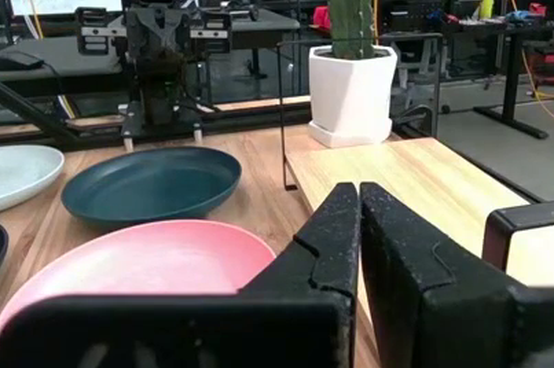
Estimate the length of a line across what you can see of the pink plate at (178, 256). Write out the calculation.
Actual span ≈ 20.0 cm
Edge pixels: (13, 296), (263, 242)
Apparent span = √((263 − 13)² + (296 − 242)²) = 256 px
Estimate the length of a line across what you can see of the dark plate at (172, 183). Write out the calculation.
Actual span ≈ 19.3 cm
Edge pixels: (62, 197), (239, 176)
Apparent span = √((239 − 62)² + (197 − 176)²) = 178 px
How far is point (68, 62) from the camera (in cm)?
105.5
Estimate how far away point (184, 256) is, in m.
0.424
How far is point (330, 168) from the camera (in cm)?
52.4
